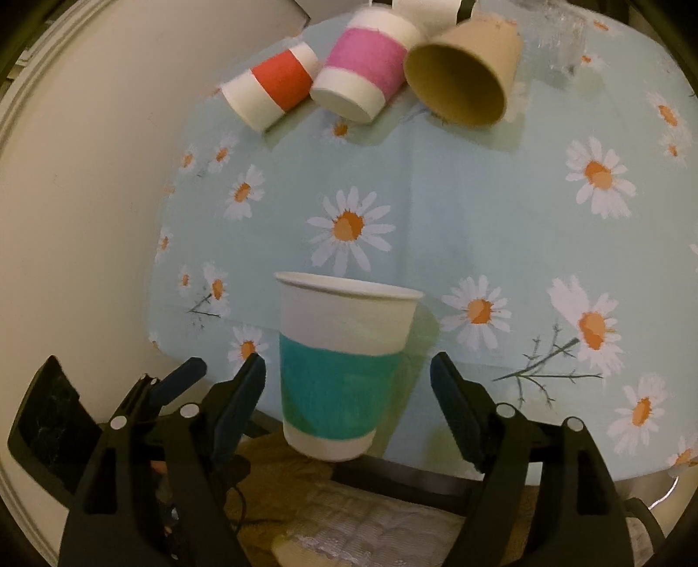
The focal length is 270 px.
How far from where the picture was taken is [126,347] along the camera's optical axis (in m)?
0.499

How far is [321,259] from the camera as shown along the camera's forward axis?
0.628 feet

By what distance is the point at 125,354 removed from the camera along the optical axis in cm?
49.3

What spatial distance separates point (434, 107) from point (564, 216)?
0.375ft

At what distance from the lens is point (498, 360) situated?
0.423 ft

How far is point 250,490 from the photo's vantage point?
284 mm

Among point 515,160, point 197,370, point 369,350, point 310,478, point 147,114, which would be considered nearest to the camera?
point 369,350

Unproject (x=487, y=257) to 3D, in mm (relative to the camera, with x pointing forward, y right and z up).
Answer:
(140, 80, 15)

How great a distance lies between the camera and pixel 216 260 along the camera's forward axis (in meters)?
0.252

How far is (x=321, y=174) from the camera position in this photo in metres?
0.204

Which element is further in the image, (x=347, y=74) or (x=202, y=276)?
(x=202, y=276)

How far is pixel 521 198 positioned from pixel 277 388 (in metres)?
0.219

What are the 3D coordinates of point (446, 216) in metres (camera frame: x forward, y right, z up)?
(0.154, 0.060, 0.041)

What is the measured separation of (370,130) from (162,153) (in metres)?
0.668

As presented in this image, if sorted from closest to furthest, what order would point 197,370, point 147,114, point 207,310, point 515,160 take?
point 515,160 → point 197,370 → point 207,310 → point 147,114

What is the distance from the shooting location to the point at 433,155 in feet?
0.532

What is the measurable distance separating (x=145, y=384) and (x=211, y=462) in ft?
0.604

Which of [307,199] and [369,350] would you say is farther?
[307,199]

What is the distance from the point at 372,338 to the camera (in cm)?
10.0

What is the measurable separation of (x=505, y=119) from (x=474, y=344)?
0.508 ft

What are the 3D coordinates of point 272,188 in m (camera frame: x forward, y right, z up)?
(0.227, -0.069, 0.087)

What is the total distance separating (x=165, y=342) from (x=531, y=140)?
1.444 feet

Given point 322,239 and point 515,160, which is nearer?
point 515,160
